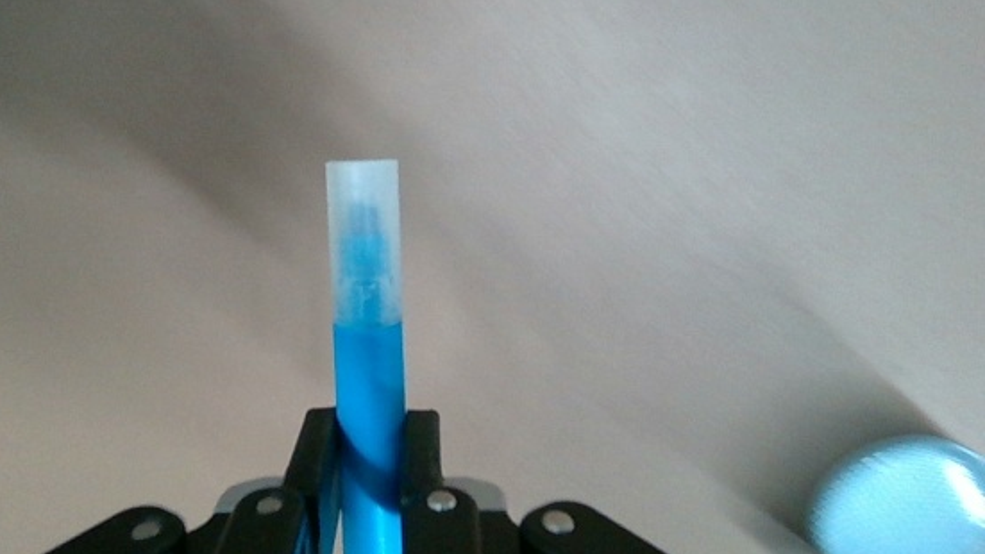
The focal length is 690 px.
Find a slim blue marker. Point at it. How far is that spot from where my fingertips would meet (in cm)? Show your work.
Where the fingertips would meet: at (371, 447), depth: about 16.4 cm
Slim blue marker: at (360, 184), depth: about 14.1 cm
Forward = object depth - fingertip depth = 14.1 - 16.4 = -2.3 cm
Right of the fingertips: about -0.1 cm
Down from the fingertips: about -6.2 cm
Distance = sqrt(forward^2 + right^2 + down^2) = sqrt((-2.3)^2 + (-0.1)^2 + (-6.2)^2) = 6.6 cm
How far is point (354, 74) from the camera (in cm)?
24.5
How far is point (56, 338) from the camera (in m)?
0.276
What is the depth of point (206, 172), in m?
0.255
